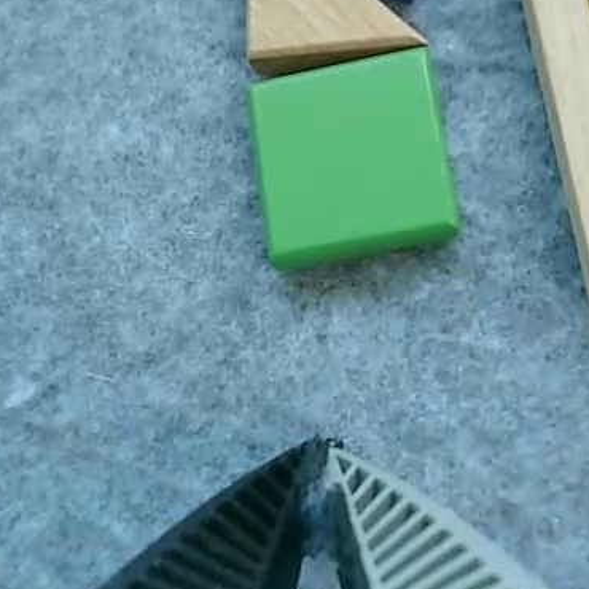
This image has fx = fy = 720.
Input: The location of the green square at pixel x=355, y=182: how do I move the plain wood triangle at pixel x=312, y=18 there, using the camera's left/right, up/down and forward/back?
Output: 0.01 metres to the right, then 0.03 metres down, then 0.00 metres back
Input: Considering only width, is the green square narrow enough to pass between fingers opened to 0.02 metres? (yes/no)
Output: no
